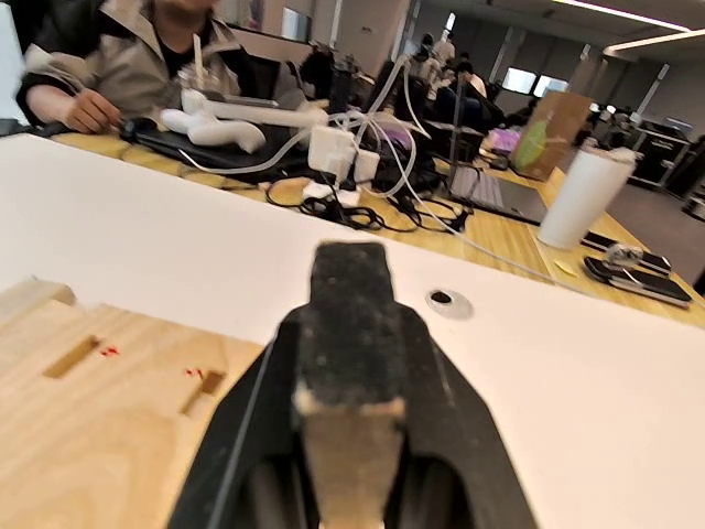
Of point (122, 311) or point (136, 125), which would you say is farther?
point (136, 125)

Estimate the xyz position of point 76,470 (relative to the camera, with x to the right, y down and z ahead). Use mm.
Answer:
(-135, 91, 163)

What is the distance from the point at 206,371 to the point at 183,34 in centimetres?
102.2

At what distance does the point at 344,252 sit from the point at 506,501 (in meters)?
0.05

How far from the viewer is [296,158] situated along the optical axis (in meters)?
0.68

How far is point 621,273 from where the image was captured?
1.840 feet

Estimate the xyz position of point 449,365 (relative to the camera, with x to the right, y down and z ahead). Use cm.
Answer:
(2.2, 1.8, 7.5)

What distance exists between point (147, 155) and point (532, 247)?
0.72 meters

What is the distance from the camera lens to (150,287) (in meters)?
0.32

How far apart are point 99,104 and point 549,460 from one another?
2.891 ft

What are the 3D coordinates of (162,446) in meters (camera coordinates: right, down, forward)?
(-0.102, 0.088, 0.181)

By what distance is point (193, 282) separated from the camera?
336 mm

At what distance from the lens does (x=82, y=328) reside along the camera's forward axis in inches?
9.22

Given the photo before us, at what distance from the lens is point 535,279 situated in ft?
1.68

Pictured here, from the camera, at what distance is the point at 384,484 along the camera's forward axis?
0.06 metres

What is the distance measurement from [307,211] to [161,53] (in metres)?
0.69

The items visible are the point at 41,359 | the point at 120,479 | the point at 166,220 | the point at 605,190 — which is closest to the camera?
the point at 120,479

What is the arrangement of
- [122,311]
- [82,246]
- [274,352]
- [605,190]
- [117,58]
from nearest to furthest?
[274,352] < [122,311] < [82,246] < [605,190] < [117,58]

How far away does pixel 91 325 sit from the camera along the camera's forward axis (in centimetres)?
23.8

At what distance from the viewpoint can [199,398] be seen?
212 millimetres

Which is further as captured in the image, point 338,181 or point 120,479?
point 338,181

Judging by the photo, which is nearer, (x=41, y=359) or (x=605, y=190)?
(x=41, y=359)

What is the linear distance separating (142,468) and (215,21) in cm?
114.7
